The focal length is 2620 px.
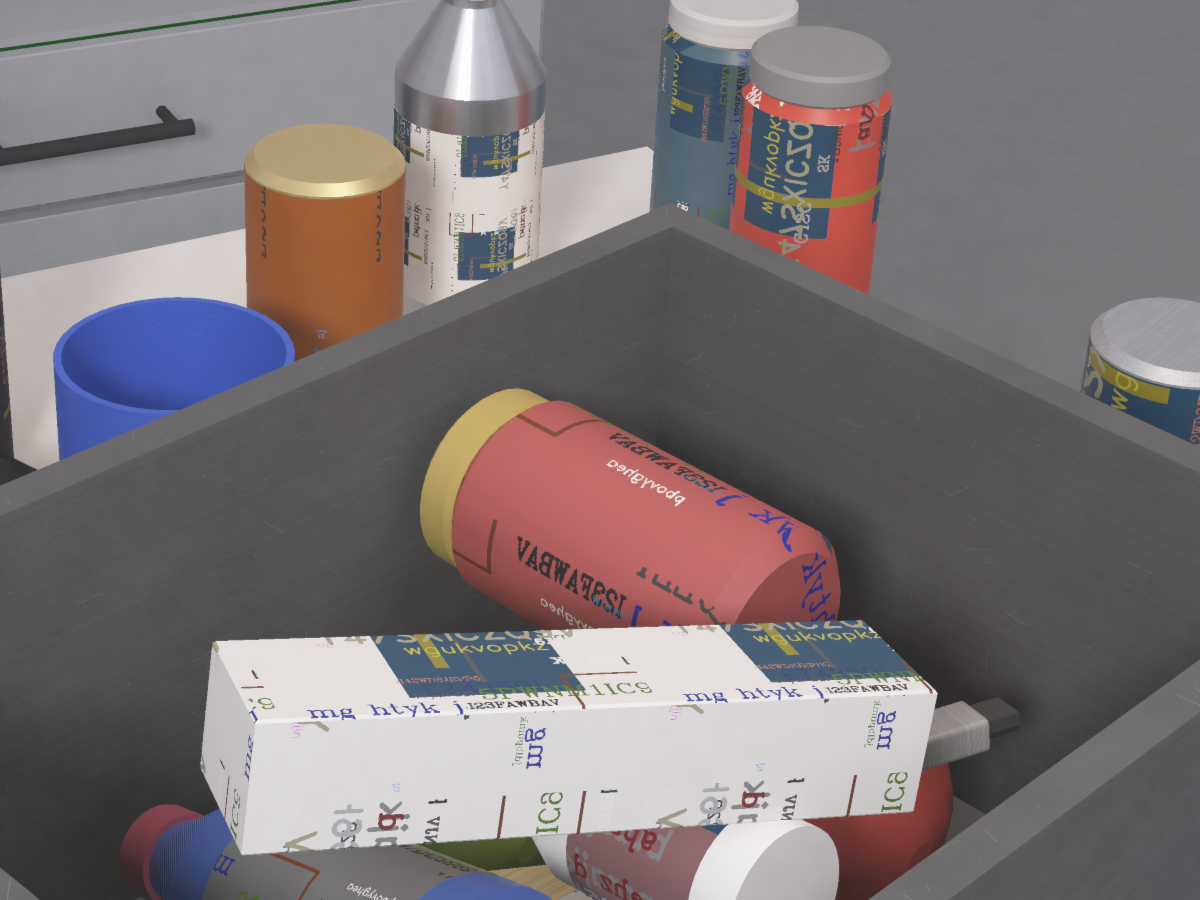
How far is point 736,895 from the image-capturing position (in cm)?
69.6

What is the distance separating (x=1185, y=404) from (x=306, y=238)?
0.355 m

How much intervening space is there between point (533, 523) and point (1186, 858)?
226 millimetres

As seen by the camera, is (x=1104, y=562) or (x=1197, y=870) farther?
(x=1104, y=562)

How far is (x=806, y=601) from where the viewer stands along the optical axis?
0.812 m

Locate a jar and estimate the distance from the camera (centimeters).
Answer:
(611, 527), 81.2 centimeters

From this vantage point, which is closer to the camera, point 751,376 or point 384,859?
point 384,859

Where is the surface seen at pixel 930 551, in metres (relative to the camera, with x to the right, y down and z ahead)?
(0.113, 0.035, 0.896)

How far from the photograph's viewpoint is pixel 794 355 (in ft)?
2.981

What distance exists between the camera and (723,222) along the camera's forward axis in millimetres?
1239

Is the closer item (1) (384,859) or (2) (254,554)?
(1) (384,859)

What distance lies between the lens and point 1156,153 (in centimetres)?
298.9

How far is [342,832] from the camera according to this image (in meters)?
0.662

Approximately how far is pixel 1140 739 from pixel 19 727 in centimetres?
33.2

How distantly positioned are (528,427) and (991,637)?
0.177m

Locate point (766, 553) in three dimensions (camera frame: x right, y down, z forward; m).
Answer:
(0.050, 0.031, 0.792)

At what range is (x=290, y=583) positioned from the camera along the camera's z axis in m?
0.854

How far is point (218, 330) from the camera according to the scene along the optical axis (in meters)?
1.023
